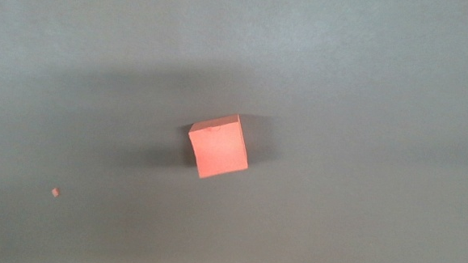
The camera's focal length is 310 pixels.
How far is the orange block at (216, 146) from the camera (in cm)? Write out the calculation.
Actual size ≈ 6.1 cm
Edges: (194, 151), (244, 141)
Size in the image = √((244 - 194)² + (151 - 141)²) = 51 px
Distance from the camera = focal length · actual size / size in the image = 310 · 6.1 / 51 = 37.1 cm
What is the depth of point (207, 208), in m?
0.47
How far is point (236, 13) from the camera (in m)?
0.39
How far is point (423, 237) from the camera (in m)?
0.47
